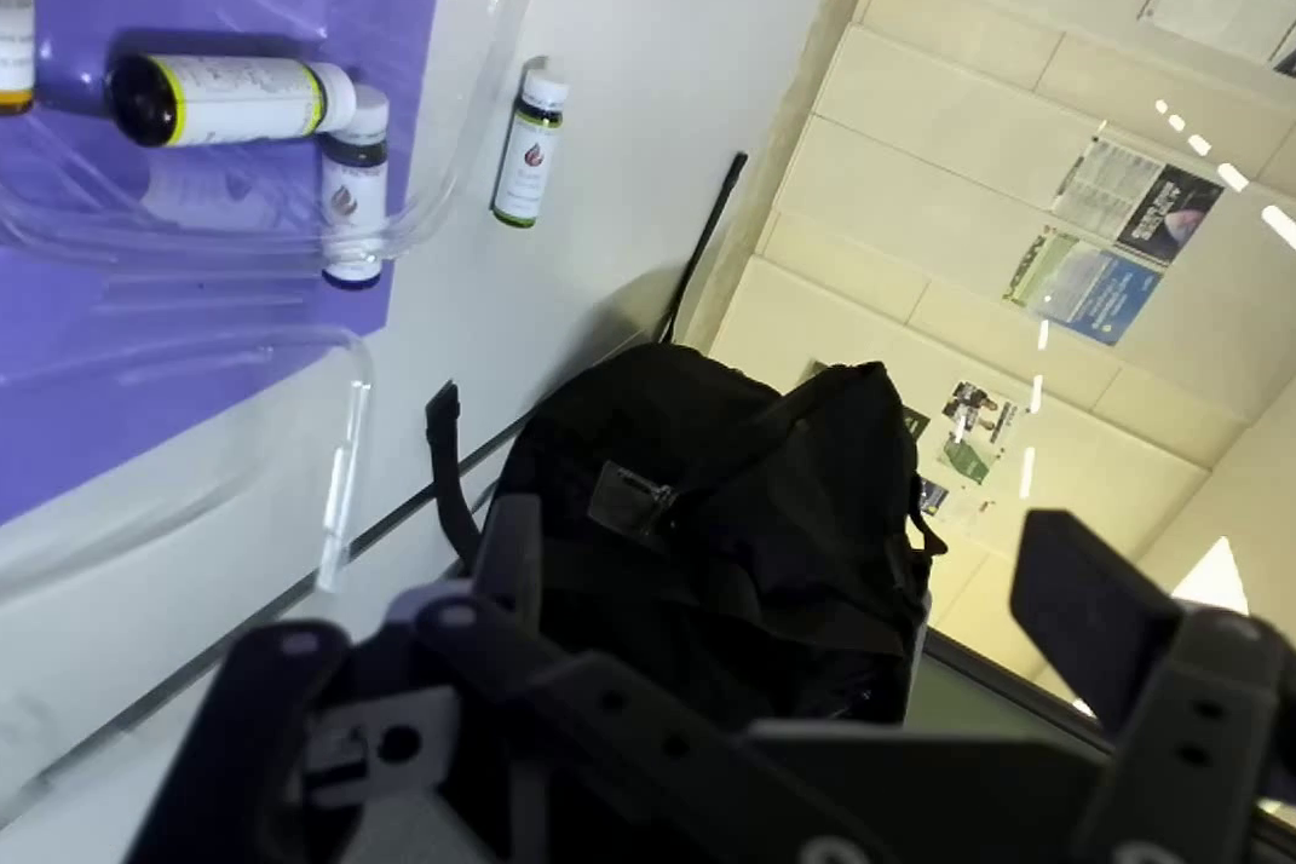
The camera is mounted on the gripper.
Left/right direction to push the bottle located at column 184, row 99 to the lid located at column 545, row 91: right.
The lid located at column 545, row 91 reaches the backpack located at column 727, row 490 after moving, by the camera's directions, 4.5 in to the right, 8.3 in down and 7.9 in forward.
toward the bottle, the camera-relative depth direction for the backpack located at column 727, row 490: closer
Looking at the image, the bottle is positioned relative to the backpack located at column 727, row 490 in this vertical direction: up.
